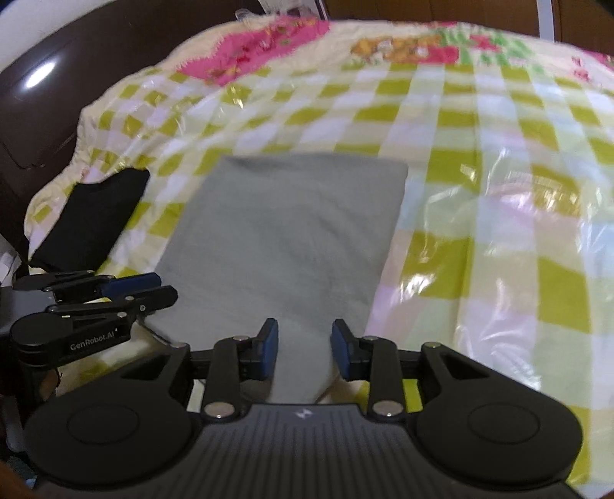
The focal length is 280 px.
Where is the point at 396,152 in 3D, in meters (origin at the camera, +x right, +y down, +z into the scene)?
(0.101, -0.111, 0.273)

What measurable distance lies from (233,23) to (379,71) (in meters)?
0.80

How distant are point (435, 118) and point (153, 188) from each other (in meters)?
0.45

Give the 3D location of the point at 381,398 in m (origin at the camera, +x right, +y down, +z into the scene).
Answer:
(0.019, 0.033, 0.060)

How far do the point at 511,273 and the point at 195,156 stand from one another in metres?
0.46

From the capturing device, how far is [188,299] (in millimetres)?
193

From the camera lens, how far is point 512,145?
0.23 metres

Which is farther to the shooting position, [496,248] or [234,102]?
[234,102]

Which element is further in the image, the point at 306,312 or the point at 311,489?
the point at 306,312

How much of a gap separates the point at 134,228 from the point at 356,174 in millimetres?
346

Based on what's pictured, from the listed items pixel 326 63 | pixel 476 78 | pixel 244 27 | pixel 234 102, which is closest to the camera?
pixel 476 78

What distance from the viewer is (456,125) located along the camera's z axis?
275 mm

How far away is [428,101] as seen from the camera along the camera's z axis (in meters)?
0.33

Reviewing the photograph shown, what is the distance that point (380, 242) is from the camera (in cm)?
18.5

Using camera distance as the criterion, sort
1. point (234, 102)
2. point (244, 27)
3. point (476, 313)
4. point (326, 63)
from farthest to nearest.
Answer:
point (244, 27) > point (326, 63) > point (234, 102) > point (476, 313)

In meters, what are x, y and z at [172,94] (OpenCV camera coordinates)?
(-0.349, -0.450, 0.631)

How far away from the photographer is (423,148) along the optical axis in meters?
0.27

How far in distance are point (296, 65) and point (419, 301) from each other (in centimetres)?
70.6

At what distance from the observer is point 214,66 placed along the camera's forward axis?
2.362 feet

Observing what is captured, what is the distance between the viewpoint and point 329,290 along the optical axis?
0.569 ft

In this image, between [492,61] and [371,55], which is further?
[371,55]

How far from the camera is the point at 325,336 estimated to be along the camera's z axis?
0.505 ft

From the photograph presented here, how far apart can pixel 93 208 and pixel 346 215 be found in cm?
44.8
